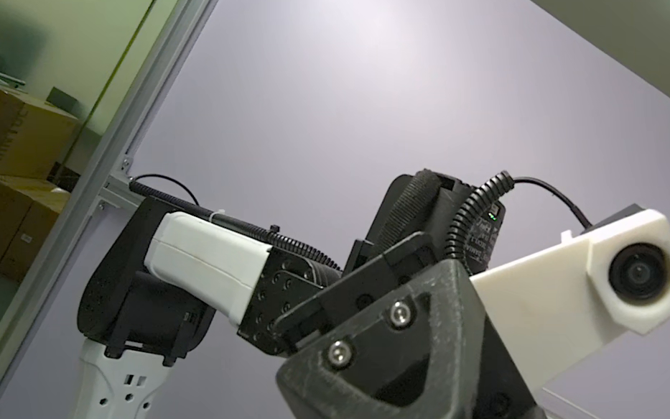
<question>Give me the depth of point 596,198. Give it in inches. Leave out the unit.</question>
<answer>27</answer>
<question>Could you work out the distance between point 294,404 and point 235,46 (inches)? Leave out the unit.</question>
<answer>27</answer>
<question>Is point 294,404 nearer than 10 inches to the camera or not?</question>
<answer>yes</answer>
